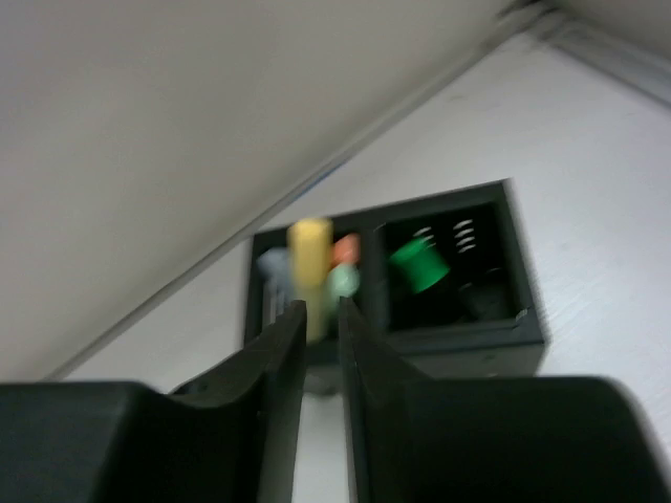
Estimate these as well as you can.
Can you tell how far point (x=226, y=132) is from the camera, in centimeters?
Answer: About 40.9 centimeters from the camera.
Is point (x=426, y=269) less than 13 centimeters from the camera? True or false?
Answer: False.
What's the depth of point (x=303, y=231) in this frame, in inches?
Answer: Around 10.6 inches.
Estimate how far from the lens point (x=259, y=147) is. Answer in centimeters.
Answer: Roughly 44.1 centimeters.
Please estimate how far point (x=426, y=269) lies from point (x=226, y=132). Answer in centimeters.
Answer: Somewhere around 24.9 centimeters.
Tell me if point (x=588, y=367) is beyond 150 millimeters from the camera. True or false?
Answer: True.
